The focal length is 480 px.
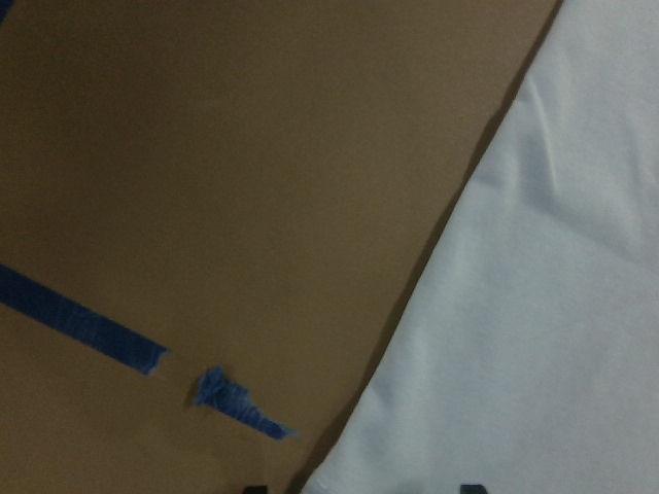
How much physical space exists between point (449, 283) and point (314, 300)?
0.05 metres

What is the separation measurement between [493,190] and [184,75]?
0.352 feet

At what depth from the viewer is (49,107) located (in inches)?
5.59

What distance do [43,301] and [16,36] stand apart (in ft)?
0.26

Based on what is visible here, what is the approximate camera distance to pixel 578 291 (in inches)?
6.67

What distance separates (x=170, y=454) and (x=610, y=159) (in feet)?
0.59

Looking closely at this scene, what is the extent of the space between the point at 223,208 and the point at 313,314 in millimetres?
44

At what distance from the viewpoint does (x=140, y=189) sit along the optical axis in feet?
0.48

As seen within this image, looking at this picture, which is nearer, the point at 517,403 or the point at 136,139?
the point at 136,139

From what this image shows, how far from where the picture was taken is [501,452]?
166 millimetres

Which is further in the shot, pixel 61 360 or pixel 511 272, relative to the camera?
pixel 511 272

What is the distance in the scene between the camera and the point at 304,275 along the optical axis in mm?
155

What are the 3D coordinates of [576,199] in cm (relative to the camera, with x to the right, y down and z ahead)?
(8.6, -1.8, 16.8)

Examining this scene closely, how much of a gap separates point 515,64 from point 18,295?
0.18m

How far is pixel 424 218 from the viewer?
16.1cm

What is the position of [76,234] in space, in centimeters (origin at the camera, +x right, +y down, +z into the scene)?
(-7.6, -0.5, 14.4)

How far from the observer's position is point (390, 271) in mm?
159

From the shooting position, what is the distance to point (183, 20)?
0.483 ft

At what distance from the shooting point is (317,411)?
15.6cm

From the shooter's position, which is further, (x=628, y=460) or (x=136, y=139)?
(x=628, y=460)

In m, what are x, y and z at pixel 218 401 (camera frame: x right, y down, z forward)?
(-0.035, 0.048, 0.151)
